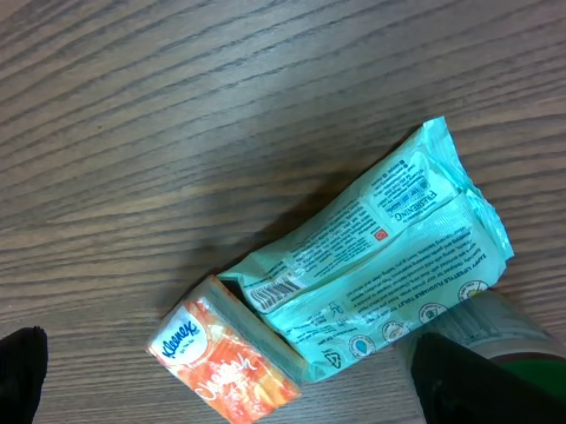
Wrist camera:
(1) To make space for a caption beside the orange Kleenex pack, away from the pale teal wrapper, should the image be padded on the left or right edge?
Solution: left
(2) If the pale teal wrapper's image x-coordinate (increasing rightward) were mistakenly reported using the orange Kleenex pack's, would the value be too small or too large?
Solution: too small
